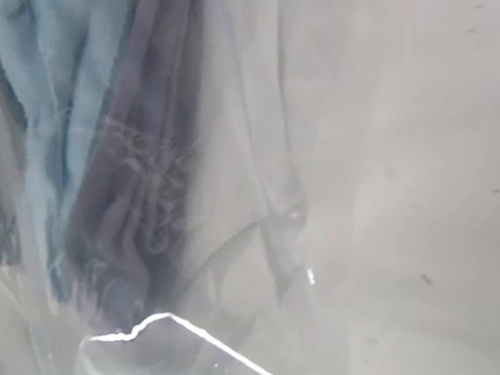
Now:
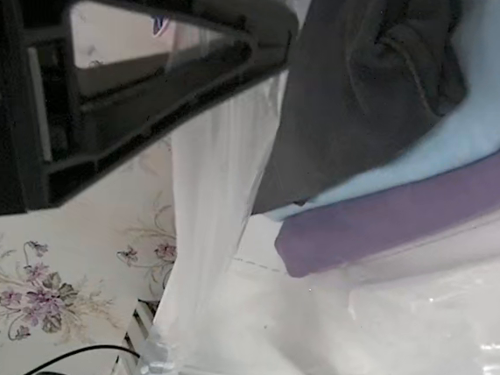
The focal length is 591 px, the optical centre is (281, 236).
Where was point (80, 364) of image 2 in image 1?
out of view
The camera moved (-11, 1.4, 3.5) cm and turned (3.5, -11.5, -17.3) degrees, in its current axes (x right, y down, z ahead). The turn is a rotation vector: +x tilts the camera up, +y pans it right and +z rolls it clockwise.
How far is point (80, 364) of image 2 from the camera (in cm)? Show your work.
Match in image 1: out of view, so can't triangulate
Depth by eye: about 73.2 cm
